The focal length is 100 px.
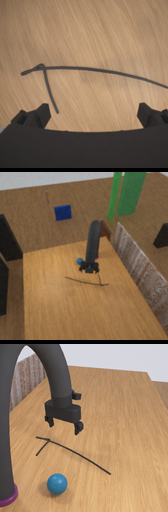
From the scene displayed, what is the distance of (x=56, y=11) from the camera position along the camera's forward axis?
191 mm

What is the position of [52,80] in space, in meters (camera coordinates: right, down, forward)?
(-0.071, -0.009, 0.231)

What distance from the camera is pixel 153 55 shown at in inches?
7.99

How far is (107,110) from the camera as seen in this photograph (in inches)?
9.60

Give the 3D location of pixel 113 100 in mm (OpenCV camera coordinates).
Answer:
(70, 39, 236)

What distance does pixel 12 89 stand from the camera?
9.65 inches

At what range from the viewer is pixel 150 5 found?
168 millimetres

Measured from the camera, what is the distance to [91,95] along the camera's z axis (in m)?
0.235

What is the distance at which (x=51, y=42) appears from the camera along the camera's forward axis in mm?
210

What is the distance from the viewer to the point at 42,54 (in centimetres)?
21.8

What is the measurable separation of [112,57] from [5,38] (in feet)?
0.951

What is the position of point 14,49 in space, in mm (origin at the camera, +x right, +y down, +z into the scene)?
(-181, -87, 217)

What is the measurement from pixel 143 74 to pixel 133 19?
0.439 ft

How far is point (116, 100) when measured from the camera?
23.6 cm
